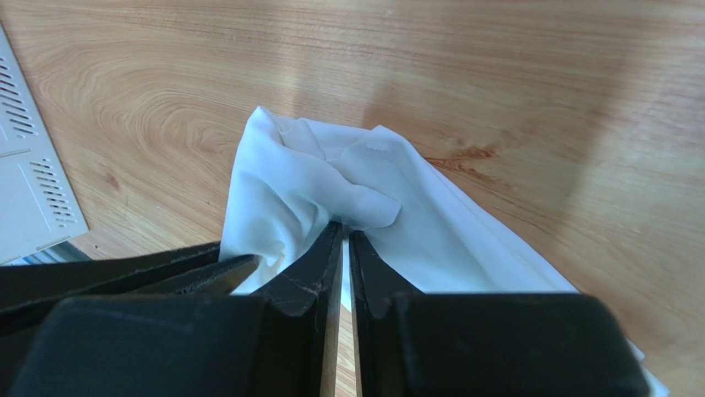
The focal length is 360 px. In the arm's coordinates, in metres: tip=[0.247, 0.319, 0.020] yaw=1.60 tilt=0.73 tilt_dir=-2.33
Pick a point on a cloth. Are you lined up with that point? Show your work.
Cloth: pixel (321, 172)
Going straight down, the gripper lands at: (355, 231)
Error right in the image ≈ 0.003 m
Error up in the image ≈ 0.035 m
Image right, in the arm's axes = (cos(yaw), sin(yaw)) = (cos(1.60), sin(1.60)) = (-0.029, 1.000)
Image up, in the arm's axes = (-sin(yaw), cos(yaw)) = (-1.000, -0.029)
Move = error right × image right + error up × image up = 0.003 × (-0.029, 1.000) + 0.035 × (-1.000, -0.029) = (-0.035, 0.002) m
Target = tip + move = (0.247, 0.319) + (-0.035, 0.002) = (0.212, 0.321) m
Length of the move = √((-0.035)² + 0.002²) = 0.035 m
Lined up (within 0.02 m)? 0.035 ≥ 0.02, so no
